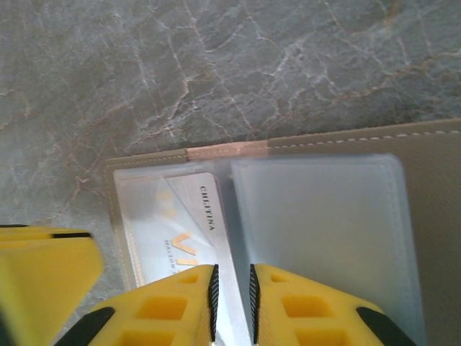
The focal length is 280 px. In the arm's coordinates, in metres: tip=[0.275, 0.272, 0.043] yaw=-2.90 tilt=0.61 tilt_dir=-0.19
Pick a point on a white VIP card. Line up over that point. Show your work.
White VIP card: pixel (171, 214)
Spot straight below the gripper: (260, 252)
Error right in the image ≈ -0.040 m
Error up in the image ≈ 0.010 m
Image right, in the arm's axes = (cos(yaw), sin(yaw)) = (cos(-2.90), sin(-2.90)) = (-0.971, -0.239)
Image up, in the arm's axes = (-sin(yaw), cos(yaw)) = (0.239, -0.971)
Move = error right × image right + error up × image up = -0.040 × (-0.971, -0.239) + 0.010 × (0.239, -0.971) = (0.041, 0.000) m
Target = tip + move = (0.275, 0.272) + (0.041, 0.000) = (0.316, 0.272) m
Length of the move = √(0.041² + 0.000²) = 0.041 m
Lined up before moving (within 0.02 m)? 0.041 ≥ 0.02, so no
